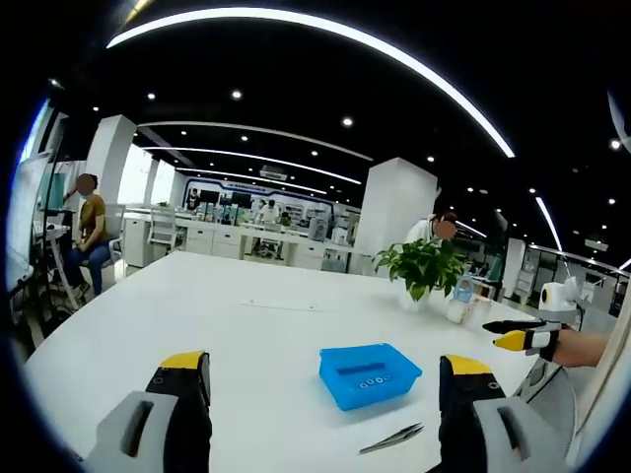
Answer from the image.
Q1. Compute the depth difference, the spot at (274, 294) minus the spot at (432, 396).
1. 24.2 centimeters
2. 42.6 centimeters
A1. 2.

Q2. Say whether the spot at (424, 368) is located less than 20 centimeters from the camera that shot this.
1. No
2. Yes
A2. 1.

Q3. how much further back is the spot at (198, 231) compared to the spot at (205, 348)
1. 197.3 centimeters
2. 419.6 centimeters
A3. 1.

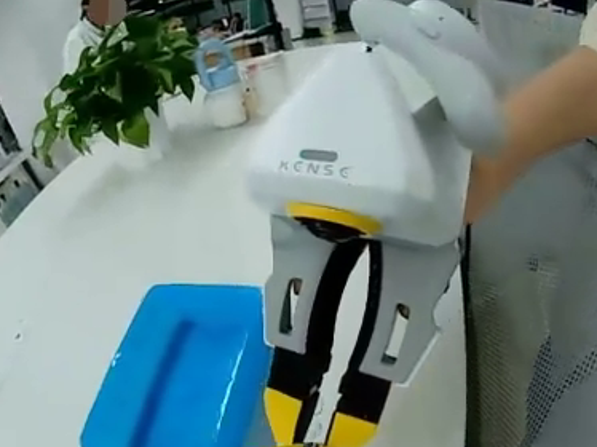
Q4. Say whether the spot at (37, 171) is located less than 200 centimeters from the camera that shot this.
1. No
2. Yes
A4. 1.

